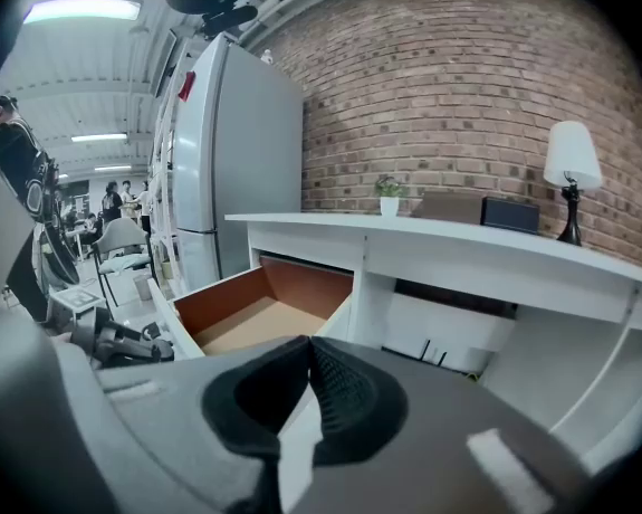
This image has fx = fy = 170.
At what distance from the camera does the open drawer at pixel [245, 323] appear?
36.9 centimeters

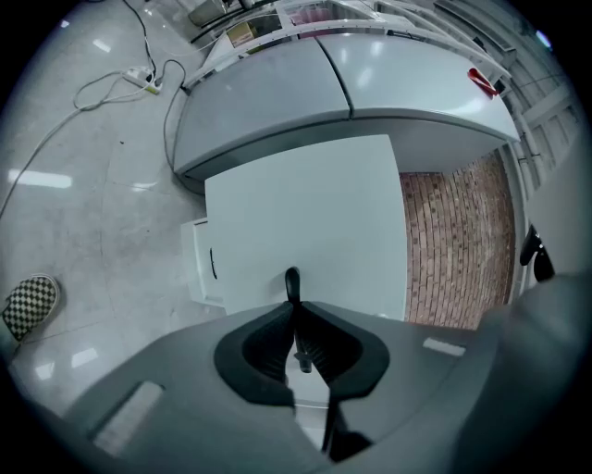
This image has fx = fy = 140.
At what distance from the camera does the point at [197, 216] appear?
54.3 centimeters

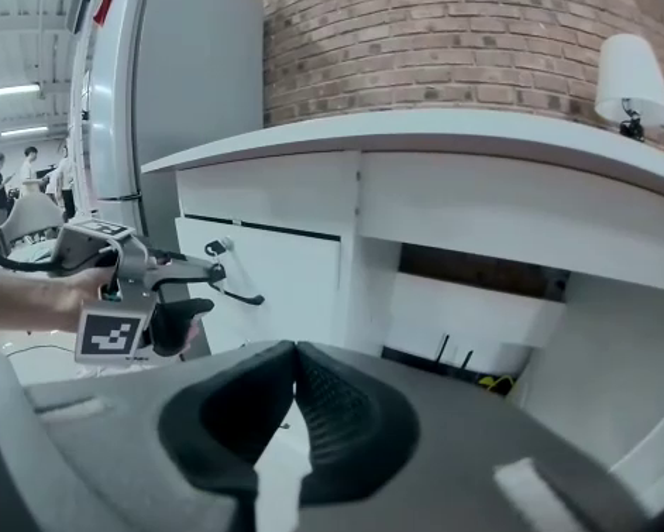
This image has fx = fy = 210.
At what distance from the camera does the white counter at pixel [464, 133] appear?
8.5 centimeters

